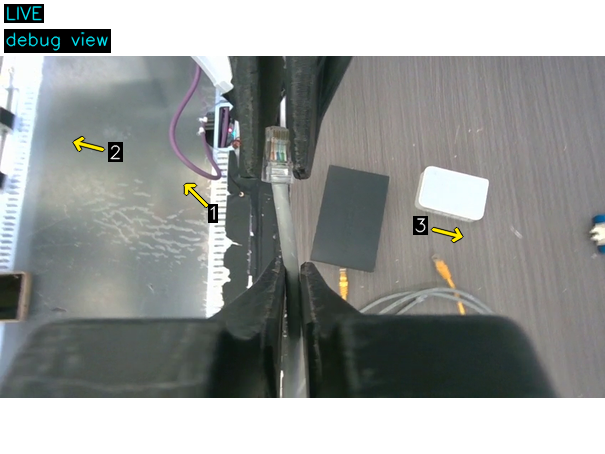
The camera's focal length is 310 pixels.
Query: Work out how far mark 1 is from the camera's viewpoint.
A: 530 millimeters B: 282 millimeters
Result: A
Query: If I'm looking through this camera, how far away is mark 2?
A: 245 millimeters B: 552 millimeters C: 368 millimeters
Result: B
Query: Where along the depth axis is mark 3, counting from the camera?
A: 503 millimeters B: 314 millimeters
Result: A
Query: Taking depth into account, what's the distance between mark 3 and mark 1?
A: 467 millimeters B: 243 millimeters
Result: A
